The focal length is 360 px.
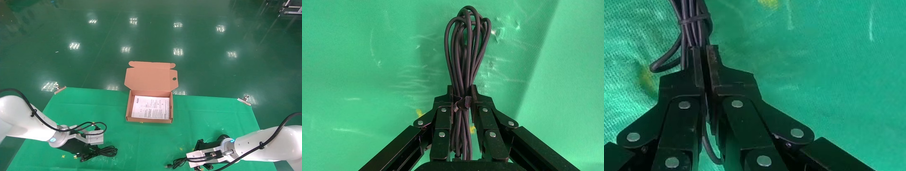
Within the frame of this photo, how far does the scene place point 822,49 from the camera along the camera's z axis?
228 mm

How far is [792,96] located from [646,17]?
0.334 ft

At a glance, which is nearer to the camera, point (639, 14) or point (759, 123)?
point (759, 123)

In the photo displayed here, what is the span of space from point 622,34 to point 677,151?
10.1 cm

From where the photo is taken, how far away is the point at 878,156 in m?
0.277

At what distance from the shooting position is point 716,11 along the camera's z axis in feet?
0.626

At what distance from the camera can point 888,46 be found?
24.9 cm

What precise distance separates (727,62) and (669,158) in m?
0.118

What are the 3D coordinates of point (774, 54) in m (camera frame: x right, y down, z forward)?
(0.010, -0.018, 0.215)

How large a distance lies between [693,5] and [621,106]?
7.2 centimetres

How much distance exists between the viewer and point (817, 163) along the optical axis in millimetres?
97

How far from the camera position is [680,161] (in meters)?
0.090

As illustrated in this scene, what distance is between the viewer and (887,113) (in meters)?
0.267

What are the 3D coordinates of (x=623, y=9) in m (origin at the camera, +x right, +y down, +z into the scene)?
(-0.065, -0.037, 0.169)

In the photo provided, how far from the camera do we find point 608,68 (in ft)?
0.573

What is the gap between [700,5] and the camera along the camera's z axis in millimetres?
150

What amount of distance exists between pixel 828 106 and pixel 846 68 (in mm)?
26

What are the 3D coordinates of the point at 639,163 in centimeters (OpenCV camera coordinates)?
(-3.1, 2.1, 9.5)

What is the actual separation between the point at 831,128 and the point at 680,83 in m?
0.144
